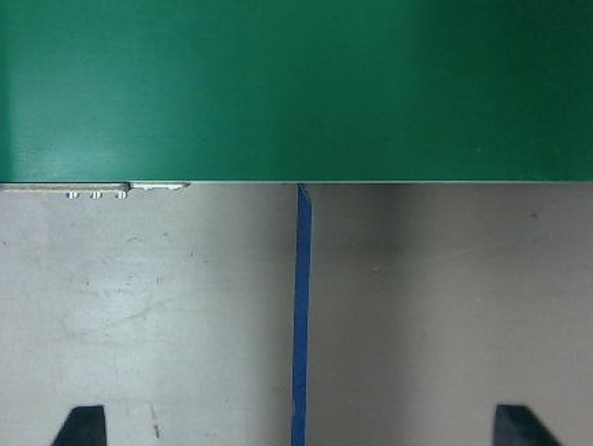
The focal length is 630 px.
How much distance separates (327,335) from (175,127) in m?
0.19

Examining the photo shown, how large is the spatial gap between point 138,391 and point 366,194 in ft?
0.70

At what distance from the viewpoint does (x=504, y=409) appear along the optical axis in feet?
0.48

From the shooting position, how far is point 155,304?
444mm

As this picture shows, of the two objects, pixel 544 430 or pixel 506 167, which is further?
pixel 506 167

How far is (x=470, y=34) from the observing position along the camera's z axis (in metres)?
0.36

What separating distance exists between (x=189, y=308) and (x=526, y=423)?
33.1cm

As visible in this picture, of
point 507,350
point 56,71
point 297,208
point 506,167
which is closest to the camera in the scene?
point 56,71

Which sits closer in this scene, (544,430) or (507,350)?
(544,430)

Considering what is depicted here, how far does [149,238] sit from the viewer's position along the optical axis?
17.15 inches

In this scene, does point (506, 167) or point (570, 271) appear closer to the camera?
point (506, 167)

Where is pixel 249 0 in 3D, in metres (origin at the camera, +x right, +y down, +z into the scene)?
(-0.026, -0.124, 0.347)

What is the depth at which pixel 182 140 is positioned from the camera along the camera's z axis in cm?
35.6

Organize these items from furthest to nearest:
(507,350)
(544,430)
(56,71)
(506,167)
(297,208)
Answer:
(507,350)
(297,208)
(506,167)
(56,71)
(544,430)

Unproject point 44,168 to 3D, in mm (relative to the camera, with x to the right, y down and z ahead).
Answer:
(-144, -31, 352)

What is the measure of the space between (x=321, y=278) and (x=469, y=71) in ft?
0.56

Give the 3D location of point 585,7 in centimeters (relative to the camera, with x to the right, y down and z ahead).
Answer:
(16.3, -12.2, 36.4)

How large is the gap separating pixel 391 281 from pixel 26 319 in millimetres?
258

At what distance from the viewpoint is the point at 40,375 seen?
44.6cm

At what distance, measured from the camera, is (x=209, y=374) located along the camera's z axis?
45.5 centimetres

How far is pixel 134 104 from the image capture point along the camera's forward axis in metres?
0.35

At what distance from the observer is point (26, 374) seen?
0.45 meters

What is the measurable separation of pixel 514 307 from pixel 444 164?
0.15 meters
